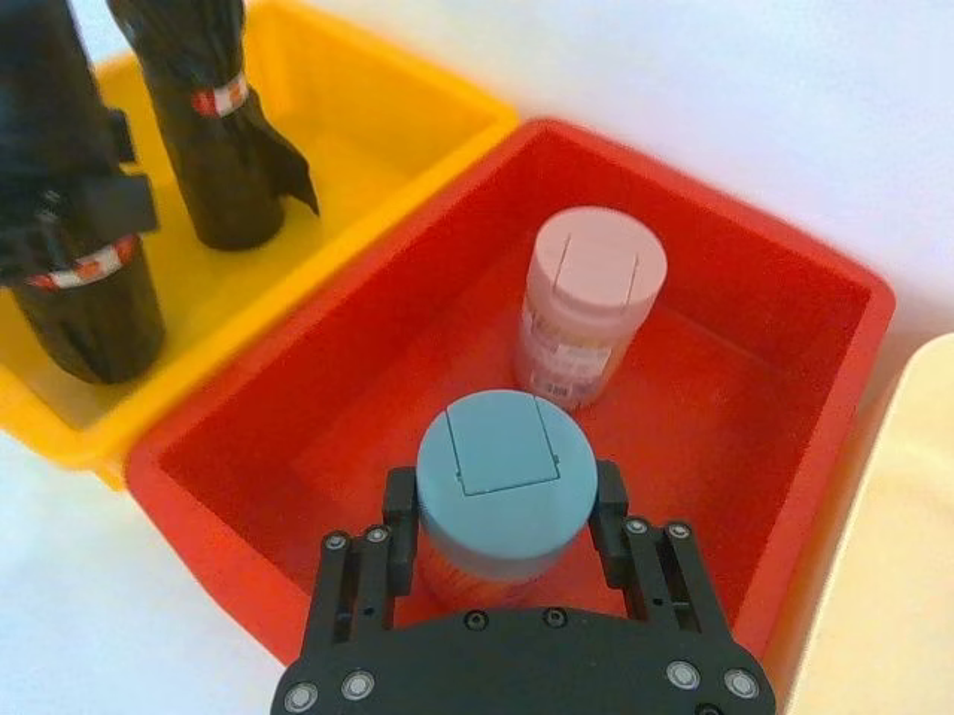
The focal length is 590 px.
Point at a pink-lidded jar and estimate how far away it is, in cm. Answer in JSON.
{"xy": [592, 297], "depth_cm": 20.6}
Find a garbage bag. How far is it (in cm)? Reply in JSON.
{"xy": [67, 291], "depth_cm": 20.4}
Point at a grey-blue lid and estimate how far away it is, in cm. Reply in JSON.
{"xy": [500, 468], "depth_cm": 15.4}
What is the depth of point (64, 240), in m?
0.175
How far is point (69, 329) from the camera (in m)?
0.218
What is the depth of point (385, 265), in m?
0.225
